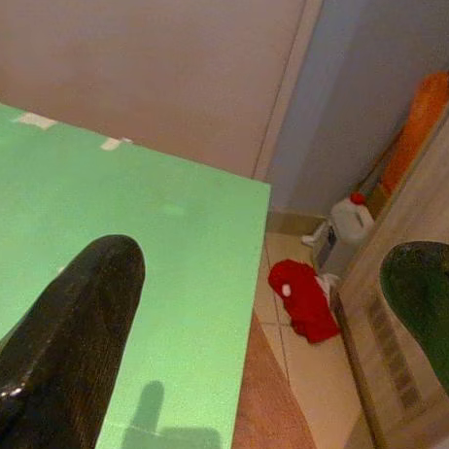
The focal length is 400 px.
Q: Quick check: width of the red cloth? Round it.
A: 11 centimeters
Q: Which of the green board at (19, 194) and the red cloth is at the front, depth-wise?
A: The green board
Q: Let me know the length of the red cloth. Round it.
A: 24 centimeters
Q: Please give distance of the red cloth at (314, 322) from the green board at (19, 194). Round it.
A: 78 centimeters
